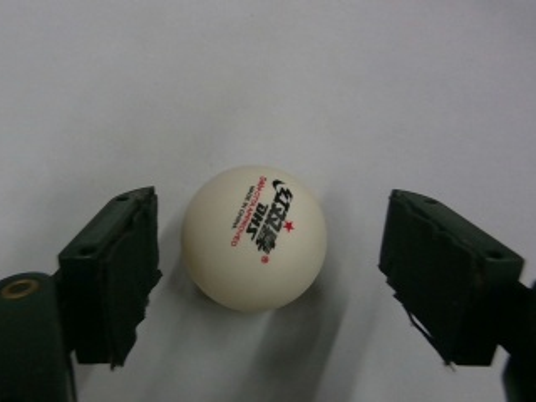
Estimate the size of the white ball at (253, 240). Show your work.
Actual size ≈ 3.5 cm
Endpoints: (253, 166), (253, 310)
Apparent size = 310 − 166 = 144 px
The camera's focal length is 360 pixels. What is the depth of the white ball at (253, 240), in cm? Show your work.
Depth = focal length × actual size / apparent size = 360 × 3.5 / 144 = 8.8 cm
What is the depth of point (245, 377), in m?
0.106
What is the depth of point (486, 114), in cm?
14.8
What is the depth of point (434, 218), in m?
0.078
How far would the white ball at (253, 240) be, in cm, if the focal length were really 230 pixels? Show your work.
Depth = focal length × actual size / apparent size = 230 × 3.5 / 144 = 5.6 cm
